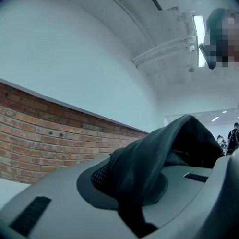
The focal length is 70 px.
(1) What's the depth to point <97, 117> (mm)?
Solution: roughly 745 millimetres
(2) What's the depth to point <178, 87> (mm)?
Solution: roughly 2101 millimetres
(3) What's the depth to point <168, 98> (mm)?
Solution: roughly 2335 millimetres
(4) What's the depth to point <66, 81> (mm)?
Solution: roughly 419 millimetres
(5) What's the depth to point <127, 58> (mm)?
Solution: roughly 1091 millimetres
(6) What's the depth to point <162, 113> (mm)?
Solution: roughly 2396 millimetres
